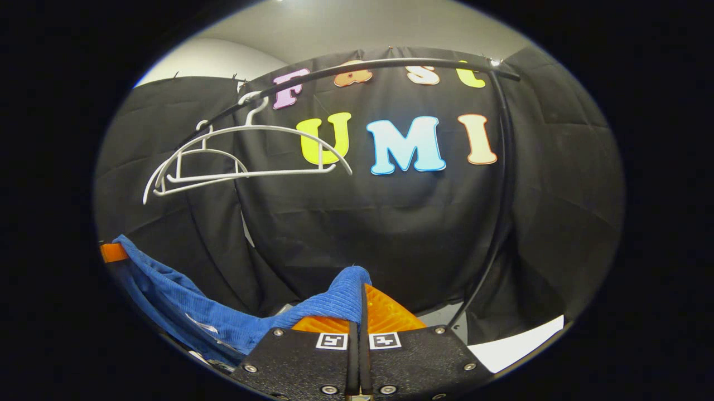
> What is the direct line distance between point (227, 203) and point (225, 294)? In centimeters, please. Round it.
68 centimeters
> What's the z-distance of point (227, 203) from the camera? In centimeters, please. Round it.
93 centimeters
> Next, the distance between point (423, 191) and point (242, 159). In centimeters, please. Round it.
116 centimeters
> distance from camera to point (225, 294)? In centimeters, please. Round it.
74 centimeters
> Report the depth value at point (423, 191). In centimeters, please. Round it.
82 centimeters
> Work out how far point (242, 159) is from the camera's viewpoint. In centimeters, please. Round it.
100 centimeters
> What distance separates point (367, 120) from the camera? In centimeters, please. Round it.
85 centimeters
